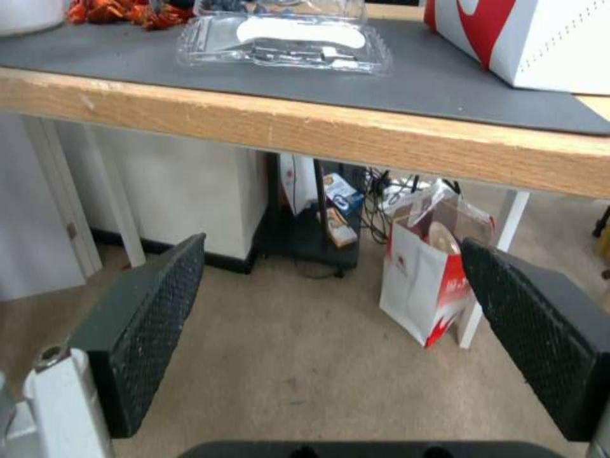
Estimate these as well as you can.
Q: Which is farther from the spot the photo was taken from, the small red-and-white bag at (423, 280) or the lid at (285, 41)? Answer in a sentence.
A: Seen from the camera, of the small red-and-white bag at (423, 280) and the lid at (285, 41) the further one is the small red-and-white bag.
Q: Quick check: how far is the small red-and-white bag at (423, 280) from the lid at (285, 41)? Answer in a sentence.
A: The distance separating the small red-and-white bag at (423, 280) and the lid at (285, 41) is roughly 0.820 m.
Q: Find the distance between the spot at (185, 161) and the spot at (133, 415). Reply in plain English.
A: Straight-line distance, the spot at (185, 161) to the spot at (133, 415): 1.104 m.
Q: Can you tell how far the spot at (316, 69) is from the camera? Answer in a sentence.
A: From the lens, the spot at (316, 69) is about 0.288 m away.
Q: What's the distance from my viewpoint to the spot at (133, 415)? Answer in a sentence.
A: The spot at (133, 415) lies at roughly 0.070 m from the camera.
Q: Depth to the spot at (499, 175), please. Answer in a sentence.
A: The distance from the camera to the spot at (499, 175) is 0.201 m.
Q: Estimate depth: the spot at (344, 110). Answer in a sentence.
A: The distance from the camera to the spot at (344, 110) is 0.223 m.
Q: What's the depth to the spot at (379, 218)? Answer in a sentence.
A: In camera coordinates, the spot at (379, 218) has a depth of 1.519 m.
